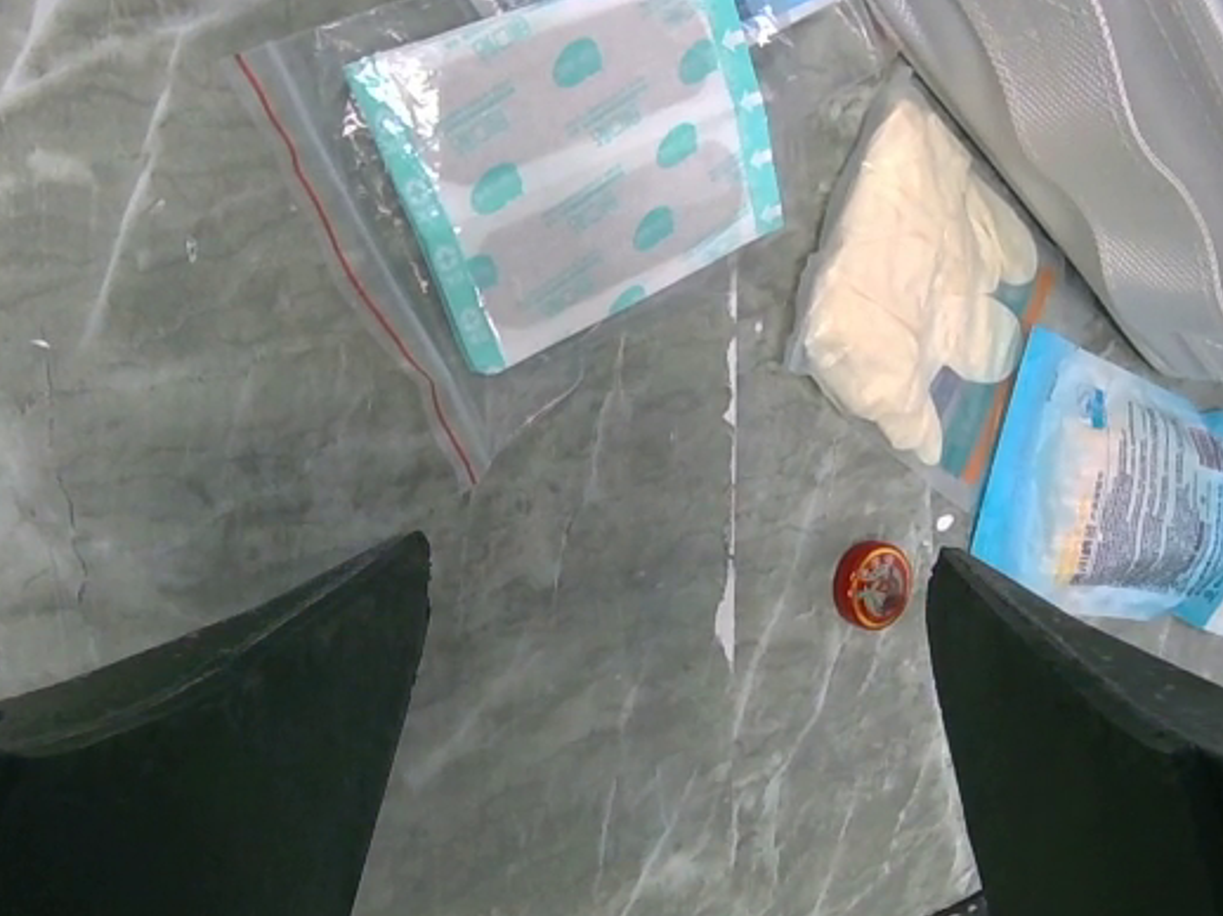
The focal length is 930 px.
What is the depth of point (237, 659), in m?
0.093
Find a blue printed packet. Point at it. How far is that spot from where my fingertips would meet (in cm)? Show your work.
Where the fingertips would meet: pixel (675, 562), depth ≈ 14.9 cm
Blue printed packet: pixel (577, 149), depth ≈ 19.5 cm
Forward = object depth − fingertip depth = 19.5 − 14.9 = 4.6 cm
Right of the fingertips ≈ -2.3 cm
Down from the fingertips ≈ -8.2 cm
Straight-line distance = √(forward² + right² + down²) = √(4.6² + (-2.3)² + (-8.2)²) = 9.7 cm
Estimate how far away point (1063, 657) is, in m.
0.096
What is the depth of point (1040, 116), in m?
0.248
